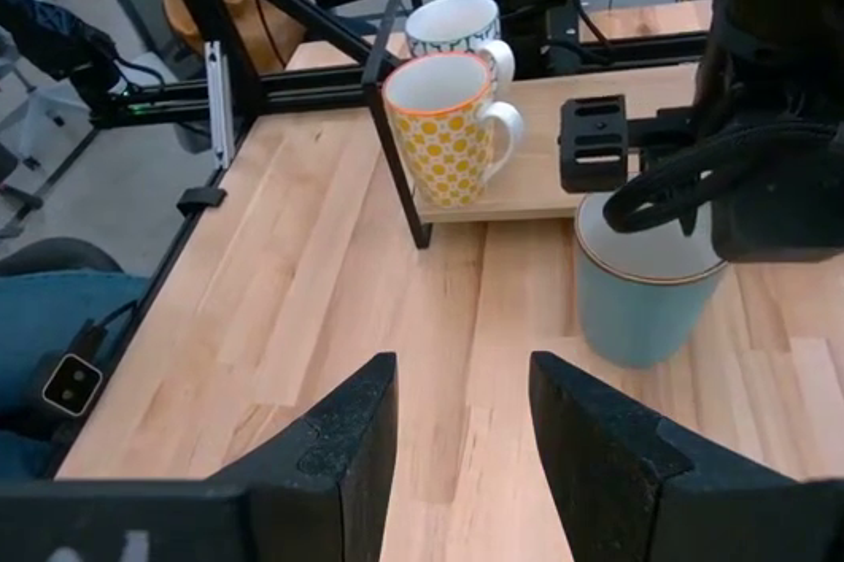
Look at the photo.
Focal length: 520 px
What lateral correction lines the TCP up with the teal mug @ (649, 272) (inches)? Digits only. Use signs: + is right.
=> 4.7
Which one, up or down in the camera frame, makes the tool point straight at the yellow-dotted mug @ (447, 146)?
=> up
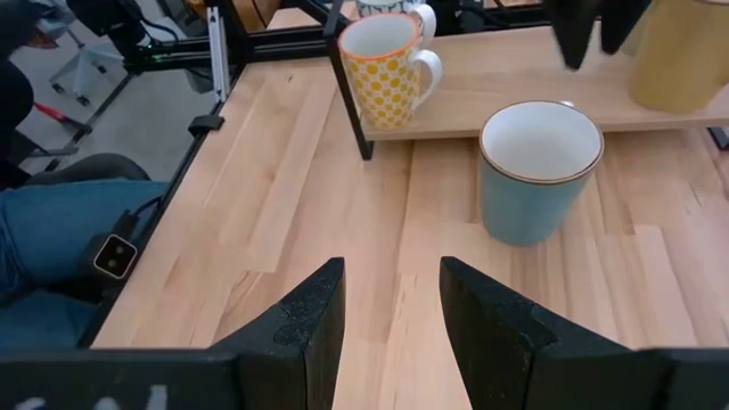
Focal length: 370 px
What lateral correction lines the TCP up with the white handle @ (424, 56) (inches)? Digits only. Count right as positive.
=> 2.0
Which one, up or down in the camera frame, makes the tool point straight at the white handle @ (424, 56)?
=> up
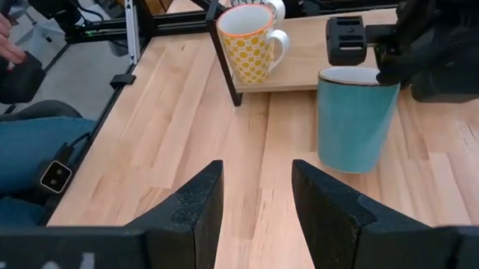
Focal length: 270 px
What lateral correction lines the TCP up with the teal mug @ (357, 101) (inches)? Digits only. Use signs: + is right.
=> 4.7
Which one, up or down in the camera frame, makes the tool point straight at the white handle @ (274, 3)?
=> up
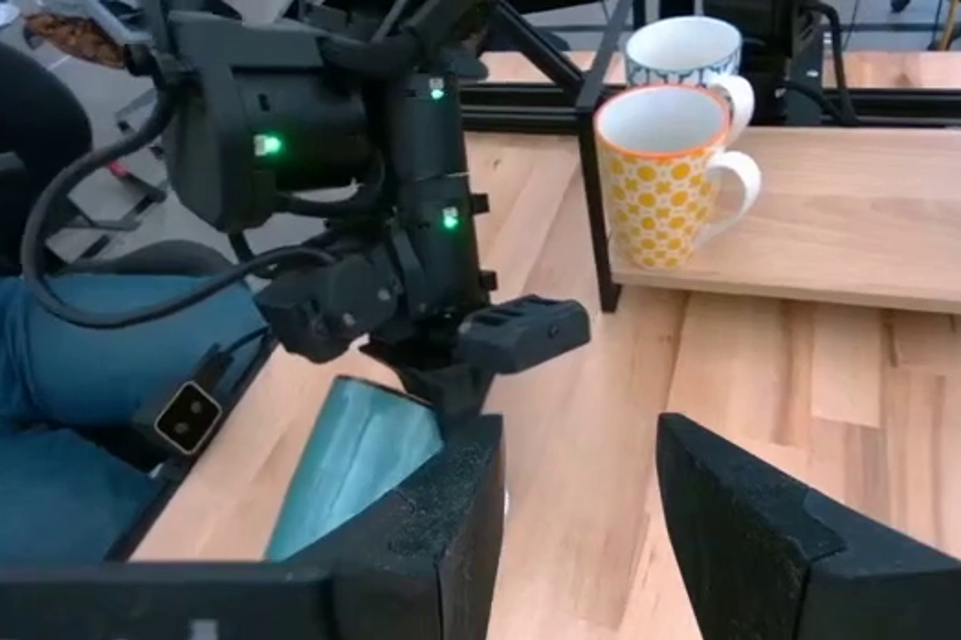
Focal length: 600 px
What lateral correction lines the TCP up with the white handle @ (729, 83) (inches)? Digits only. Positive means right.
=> 4.9
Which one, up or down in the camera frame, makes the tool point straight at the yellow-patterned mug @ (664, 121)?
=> up
